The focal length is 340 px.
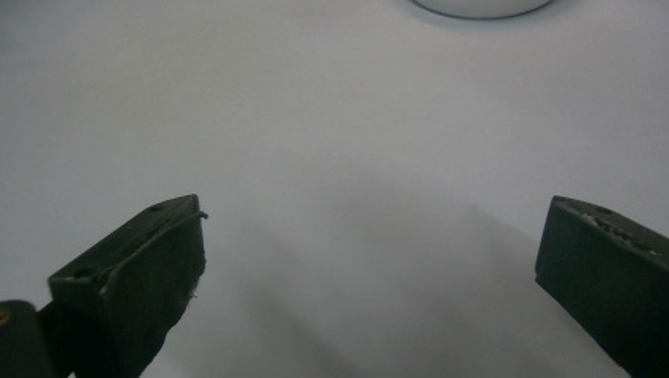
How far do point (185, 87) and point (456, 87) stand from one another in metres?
0.158

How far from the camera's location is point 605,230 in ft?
0.230

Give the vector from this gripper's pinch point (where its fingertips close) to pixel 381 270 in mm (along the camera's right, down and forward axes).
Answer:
(9, 24, 18)

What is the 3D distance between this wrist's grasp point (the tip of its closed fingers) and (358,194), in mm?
39

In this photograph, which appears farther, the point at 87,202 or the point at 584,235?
the point at 87,202

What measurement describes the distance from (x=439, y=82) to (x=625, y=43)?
108 millimetres

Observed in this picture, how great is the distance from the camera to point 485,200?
0.142 meters

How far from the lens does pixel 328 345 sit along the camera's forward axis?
117 millimetres

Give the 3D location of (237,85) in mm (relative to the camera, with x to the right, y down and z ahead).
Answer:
(-57, -61, 203)

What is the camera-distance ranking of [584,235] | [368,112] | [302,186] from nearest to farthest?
[584,235] → [302,186] → [368,112]

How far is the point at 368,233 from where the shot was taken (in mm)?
140

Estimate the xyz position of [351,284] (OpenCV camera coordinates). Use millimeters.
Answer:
(6, 36, 129)

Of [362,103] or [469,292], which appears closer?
[469,292]

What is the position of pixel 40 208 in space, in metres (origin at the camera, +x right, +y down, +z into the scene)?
(-0.143, 0.010, 0.165)

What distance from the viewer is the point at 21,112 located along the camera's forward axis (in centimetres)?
21.0

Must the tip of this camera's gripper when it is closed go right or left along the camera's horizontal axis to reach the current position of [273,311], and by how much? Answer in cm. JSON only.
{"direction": "left", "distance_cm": 3.1}

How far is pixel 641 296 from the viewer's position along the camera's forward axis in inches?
2.47

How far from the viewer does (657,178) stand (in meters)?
0.140

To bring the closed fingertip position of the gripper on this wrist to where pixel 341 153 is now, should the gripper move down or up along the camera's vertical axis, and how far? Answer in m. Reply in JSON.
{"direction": "up", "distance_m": 0.023}

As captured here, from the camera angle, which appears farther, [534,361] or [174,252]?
[534,361]

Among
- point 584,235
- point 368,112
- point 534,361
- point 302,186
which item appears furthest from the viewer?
point 368,112

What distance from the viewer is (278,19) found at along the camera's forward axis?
242mm

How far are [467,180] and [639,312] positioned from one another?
0.090 metres

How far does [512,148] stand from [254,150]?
0.122m

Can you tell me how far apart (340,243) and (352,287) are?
0.062 feet

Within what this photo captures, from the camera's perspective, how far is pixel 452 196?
14.5 centimetres
